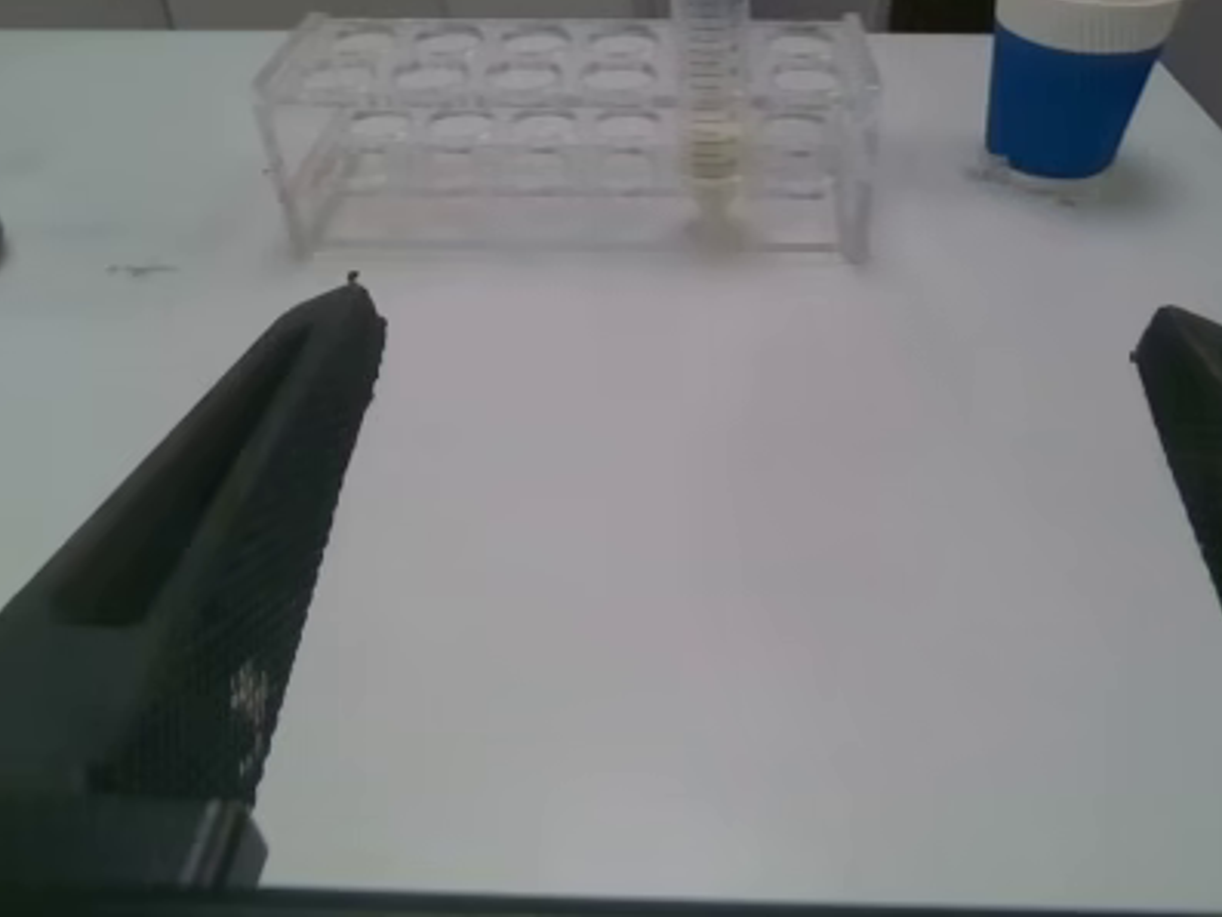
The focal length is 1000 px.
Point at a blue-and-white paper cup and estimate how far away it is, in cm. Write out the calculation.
Position in the image: (1103, 26)
Edges: (994, 58), (1151, 70)
Size in the image = sqrt((1151 - 994)**2 + (70 - 58)**2) = 157 px
True size ~ 6.4 cm
Depth = focal length * true size / size in the image = 1000 * 6.4 / 157 = 40.8 cm
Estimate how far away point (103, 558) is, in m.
0.08
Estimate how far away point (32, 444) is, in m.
0.33
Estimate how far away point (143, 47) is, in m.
0.59
